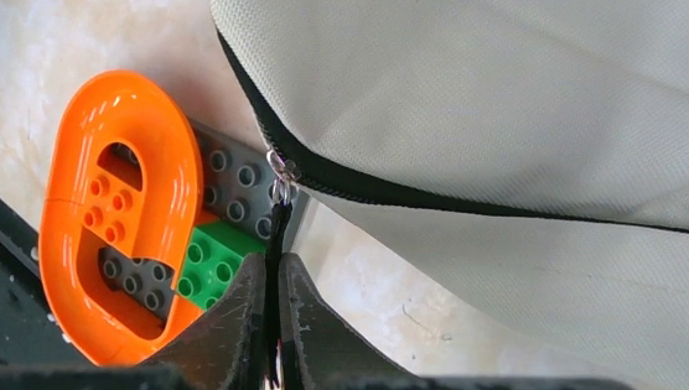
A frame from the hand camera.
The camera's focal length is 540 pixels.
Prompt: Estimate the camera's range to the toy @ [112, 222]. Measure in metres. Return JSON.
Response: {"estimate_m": 0.234}

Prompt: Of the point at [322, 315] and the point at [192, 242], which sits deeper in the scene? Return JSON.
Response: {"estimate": "point at [192, 242]"}

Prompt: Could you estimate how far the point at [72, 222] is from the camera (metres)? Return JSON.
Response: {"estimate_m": 0.253}

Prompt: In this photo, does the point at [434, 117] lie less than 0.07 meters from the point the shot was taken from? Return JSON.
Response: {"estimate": false}

